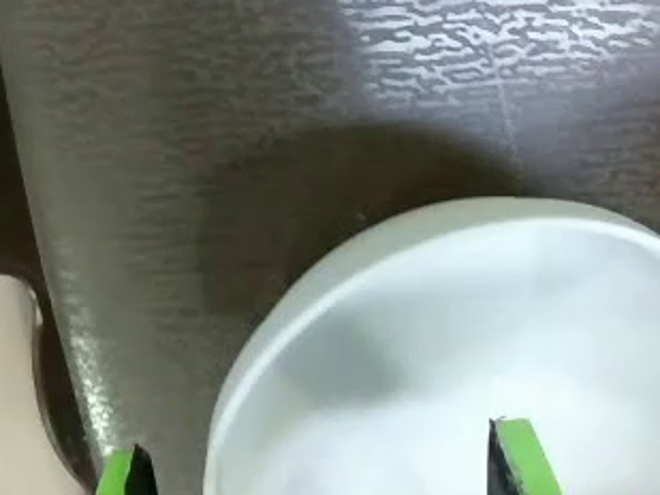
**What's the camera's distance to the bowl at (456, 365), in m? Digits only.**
0.189

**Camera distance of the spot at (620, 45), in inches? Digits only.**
7.3

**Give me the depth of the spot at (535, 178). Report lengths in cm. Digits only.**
19.5

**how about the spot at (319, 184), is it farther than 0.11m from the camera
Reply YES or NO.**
YES

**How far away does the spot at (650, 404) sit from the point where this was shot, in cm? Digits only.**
18.3

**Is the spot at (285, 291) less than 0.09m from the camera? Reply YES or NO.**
NO

